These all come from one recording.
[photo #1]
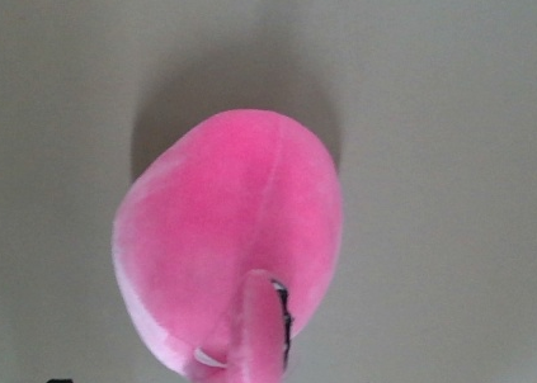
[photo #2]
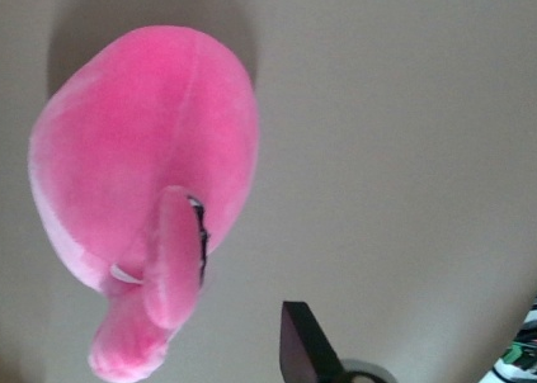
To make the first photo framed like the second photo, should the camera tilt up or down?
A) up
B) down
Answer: B)
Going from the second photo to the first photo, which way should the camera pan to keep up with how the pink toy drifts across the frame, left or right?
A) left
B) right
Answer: B)
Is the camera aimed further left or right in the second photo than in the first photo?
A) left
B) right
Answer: B)
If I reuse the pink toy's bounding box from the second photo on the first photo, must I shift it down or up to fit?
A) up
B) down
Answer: B)
